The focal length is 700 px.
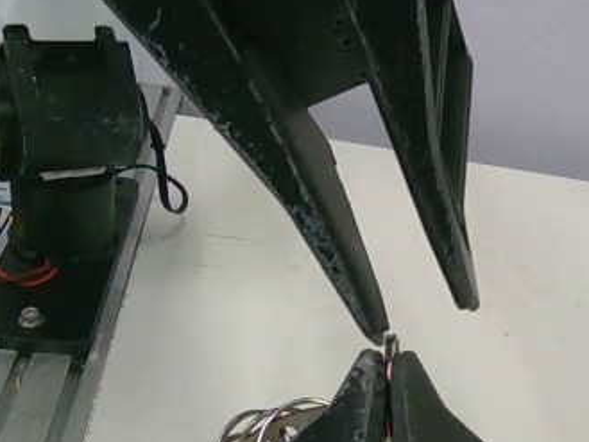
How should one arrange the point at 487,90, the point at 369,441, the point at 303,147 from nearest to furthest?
the point at 369,441, the point at 303,147, the point at 487,90

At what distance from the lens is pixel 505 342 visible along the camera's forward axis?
0.492 metres

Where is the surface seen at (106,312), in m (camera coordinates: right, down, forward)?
(-0.119, 0.060, 0.465)

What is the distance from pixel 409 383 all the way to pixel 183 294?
15.12 inches

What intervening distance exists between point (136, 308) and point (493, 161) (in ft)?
1.653

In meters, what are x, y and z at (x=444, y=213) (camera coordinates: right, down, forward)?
(0.034, -0.002, 0.157)

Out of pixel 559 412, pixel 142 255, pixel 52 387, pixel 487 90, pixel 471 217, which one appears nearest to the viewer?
pixel 52 387

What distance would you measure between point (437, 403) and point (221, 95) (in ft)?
0.273

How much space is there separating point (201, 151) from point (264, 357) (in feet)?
0.922

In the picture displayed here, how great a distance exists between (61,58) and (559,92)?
55.9 cm

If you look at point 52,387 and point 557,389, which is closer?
point 52,387

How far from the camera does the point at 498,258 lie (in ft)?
1.949

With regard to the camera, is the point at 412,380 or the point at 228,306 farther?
the point at 228,306

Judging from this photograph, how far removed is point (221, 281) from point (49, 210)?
0.395 ft

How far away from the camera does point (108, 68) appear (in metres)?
0.427

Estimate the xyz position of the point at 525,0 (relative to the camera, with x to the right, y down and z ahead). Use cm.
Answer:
(24.1, -23.0, 72.0)

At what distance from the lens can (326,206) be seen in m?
0.162

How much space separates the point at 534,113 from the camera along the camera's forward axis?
2.578 ft

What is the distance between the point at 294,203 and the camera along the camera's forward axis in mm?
162

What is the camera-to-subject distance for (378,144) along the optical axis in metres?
0.784

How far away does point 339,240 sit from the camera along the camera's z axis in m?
0.162

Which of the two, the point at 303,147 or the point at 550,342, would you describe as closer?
the point at 303,147

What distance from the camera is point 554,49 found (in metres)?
0.747
